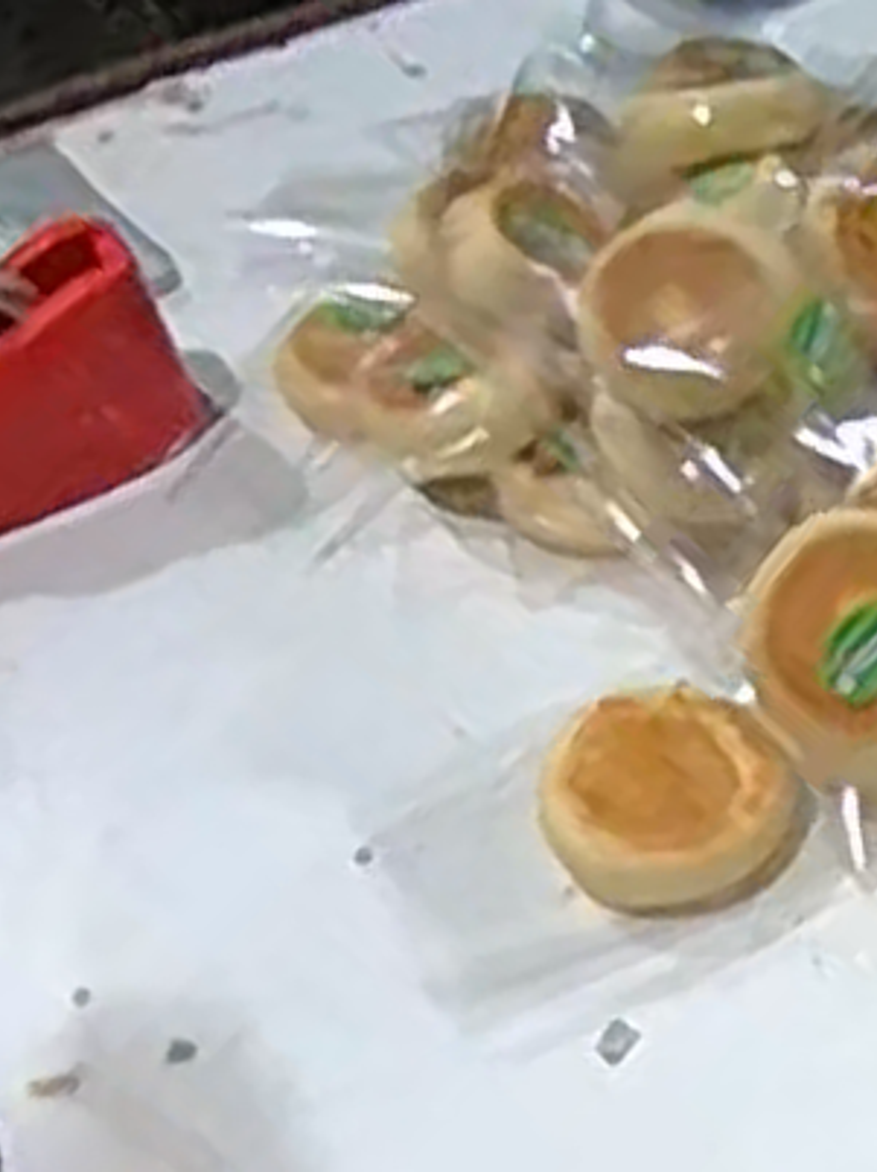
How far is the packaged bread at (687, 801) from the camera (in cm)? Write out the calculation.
Edge pixels: (536, 799), (802, 799)
Physical span ≈ 10.3 cm
Span in the image = 802 − 536 = 266 px
Focal length ≈ 2080 px
Depth = focal length × physical span / span in the image = 2080 × 10.3 / 266 = 80.5 cm
